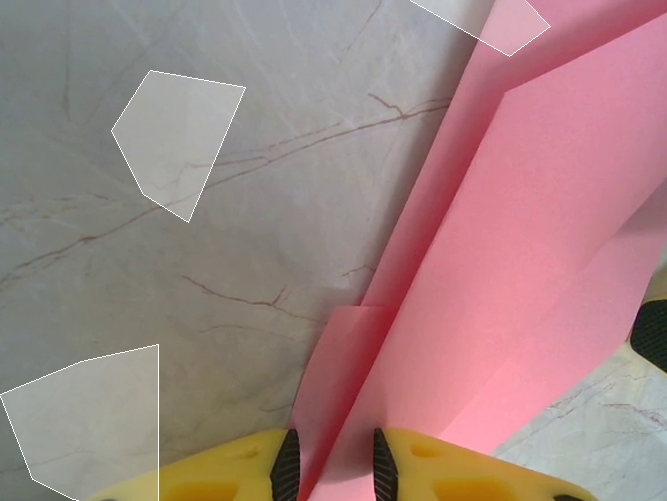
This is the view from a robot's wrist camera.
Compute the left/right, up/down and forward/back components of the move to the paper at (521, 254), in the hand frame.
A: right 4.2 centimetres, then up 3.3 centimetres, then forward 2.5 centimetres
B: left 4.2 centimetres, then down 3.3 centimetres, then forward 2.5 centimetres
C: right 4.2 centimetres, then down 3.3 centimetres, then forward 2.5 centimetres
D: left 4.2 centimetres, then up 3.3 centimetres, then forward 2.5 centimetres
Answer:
A: right 4.2 centimetres, then up 3.3 centimetres, then forward 2.5 centimetres
